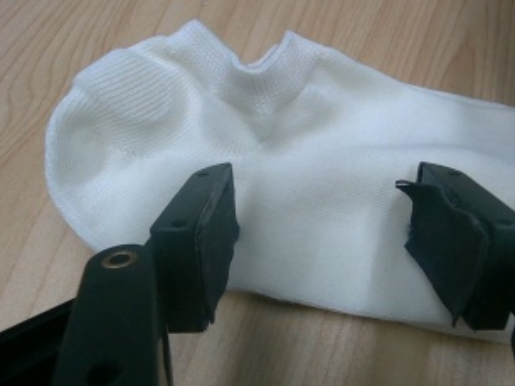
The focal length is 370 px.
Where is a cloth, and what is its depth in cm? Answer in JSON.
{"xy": [323, 130], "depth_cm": 10.8}
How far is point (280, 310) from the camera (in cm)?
10.0
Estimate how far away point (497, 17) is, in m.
0.16
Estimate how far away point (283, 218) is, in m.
0.10
